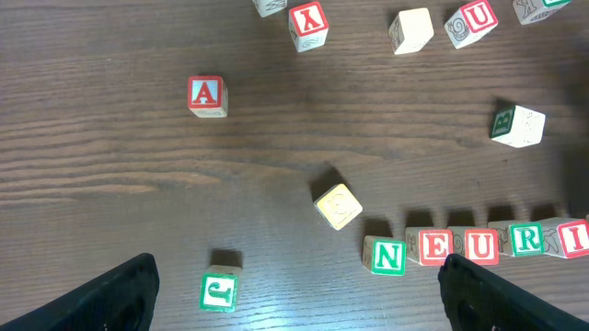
In gripper-forward terms, how far away is the green-lettered cube near (383, 253) from the tips?
127 millimeters

Along the direction of approach, how far does the yellow-faced cube near (338, 206) lie ahead of the tips?
148 millimeters

Give the horizontal offset in the image from the fingertips to the green-lettered cube near (383, 253).
right 75 millimeters

Tell me the sideways distance I'd have to cover to line up with the yellow-faced cube near (338, 206).
right 36 millimeters

